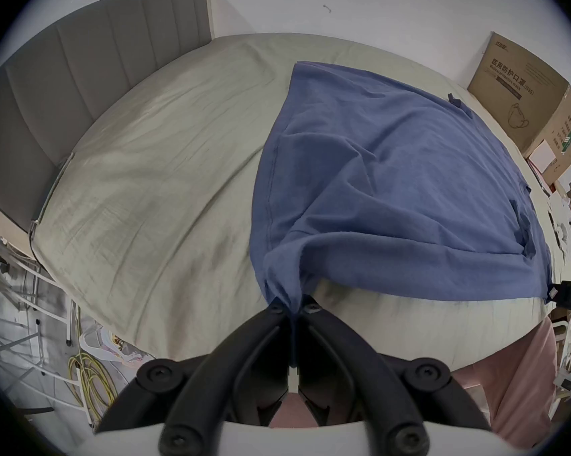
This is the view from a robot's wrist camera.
Judging from the image, how far is point 393,187 from point 338,171? In centimetres, please. 6.3 centimetres
How long would a straight line from point 138,265 to point 148,120 be? In centimetres, please. 25.3 centimetres
checking depth order, point 138,265 or point 148,120 nearer the camera? point 138,265
